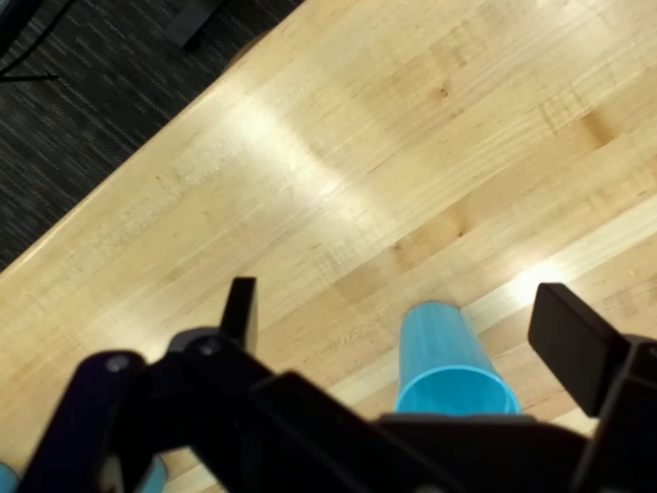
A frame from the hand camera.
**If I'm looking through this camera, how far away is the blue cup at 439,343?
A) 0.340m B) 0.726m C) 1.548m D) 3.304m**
A

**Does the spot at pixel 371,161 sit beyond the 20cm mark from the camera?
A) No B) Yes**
B

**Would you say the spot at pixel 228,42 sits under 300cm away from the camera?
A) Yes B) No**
A

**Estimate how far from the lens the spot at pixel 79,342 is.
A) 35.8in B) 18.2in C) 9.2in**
B

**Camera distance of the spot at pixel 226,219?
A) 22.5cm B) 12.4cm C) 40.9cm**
C

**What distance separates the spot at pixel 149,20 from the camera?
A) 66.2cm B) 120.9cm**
B

